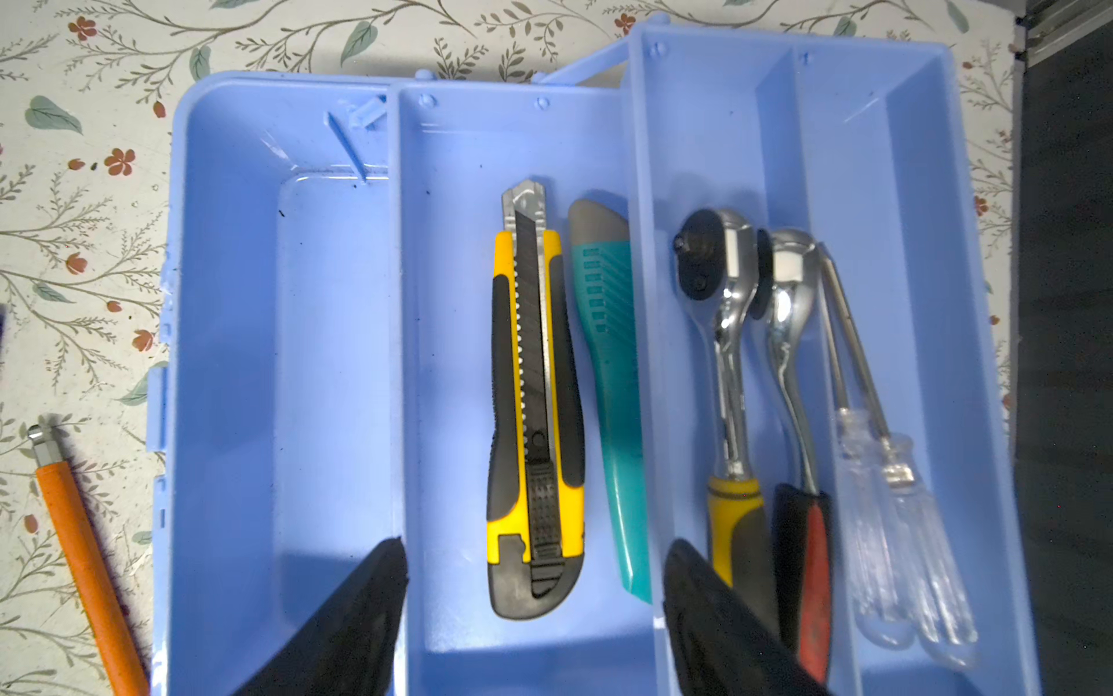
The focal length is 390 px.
Operator: If rows were numbered upward starting from the bottom edge, which of the teal knife at 597,225 or the yellow-black utility knife at 535,484 would be in a higher-numbered row? Return JSON.
Robot: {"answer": "the teal knife"}
Operator: If the robot collected items in top-down order as shown in the photo, which of the yellow-black utility knife at 535,484 or the teal knife at 597,225 would be collected earlier? Return JSON.
Robot: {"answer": "the teal knife"}
